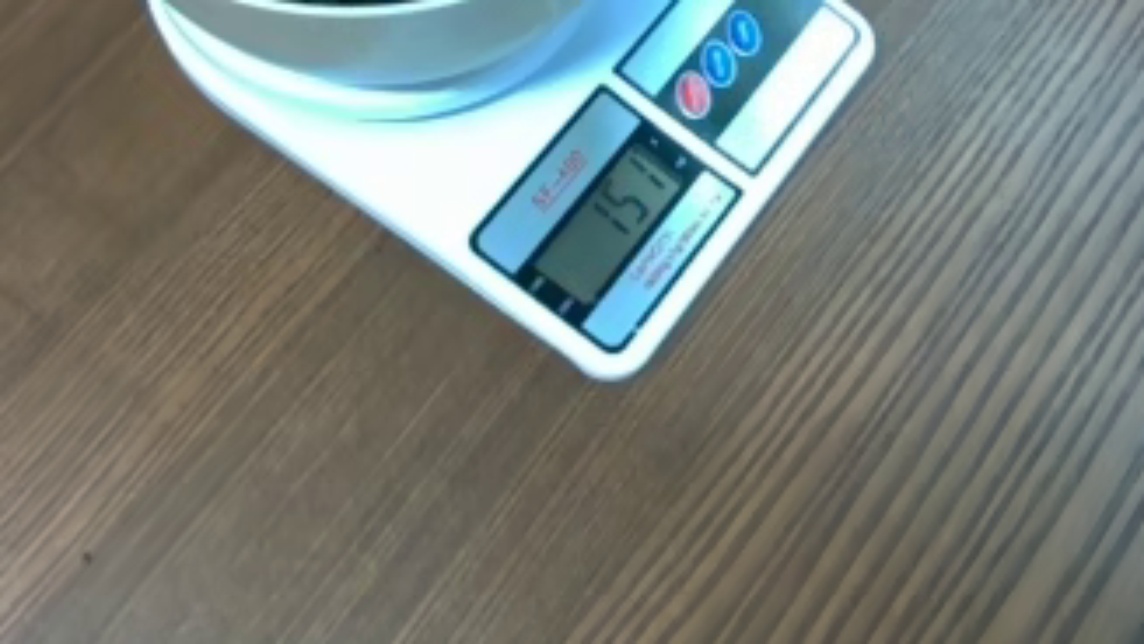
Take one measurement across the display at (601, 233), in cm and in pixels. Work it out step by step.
Physical size ≈ 5.1 cm
Edge pixels: (560, 288), (660, 158)
Size in the image = √((660 - 560)² + (288 - 158)²) = 164 px
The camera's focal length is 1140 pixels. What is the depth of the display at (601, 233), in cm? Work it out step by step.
Depth = focal length · physical size / size in the image = 1140 · 5.1 / 164 = 35.5 cm
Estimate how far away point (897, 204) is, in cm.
37.2
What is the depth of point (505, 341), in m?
0.343
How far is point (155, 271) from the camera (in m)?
0.337
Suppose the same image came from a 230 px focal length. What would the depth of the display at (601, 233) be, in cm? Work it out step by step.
Depth = focal length · physical size / size in the image = 230 · 5.1 / 164 = 7.2 cm
